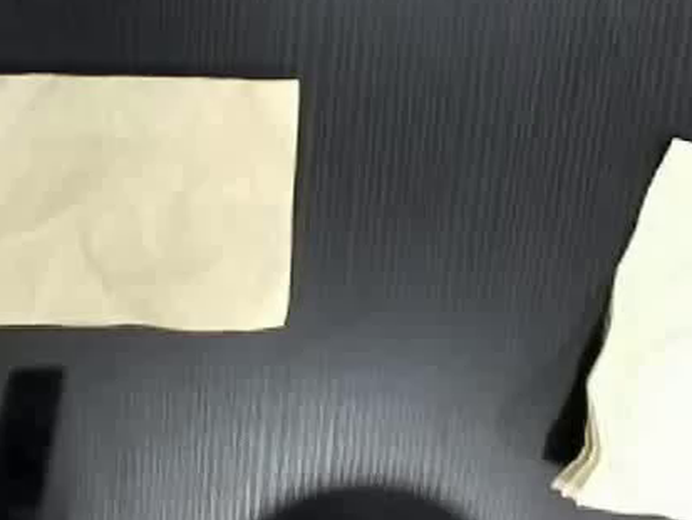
The picture puts the spot at pixel (684, 31) at a depth of 50.6cm.
Measured from the camera, the spot at pixel (181, 41) is 47.5cm away.
The estimated distance from the spot at pixel (684, 31) to the spot at pixel (292, 96) is 15.5cm.
The depth at the spot at pixel (362, 166) is 50.4cm.
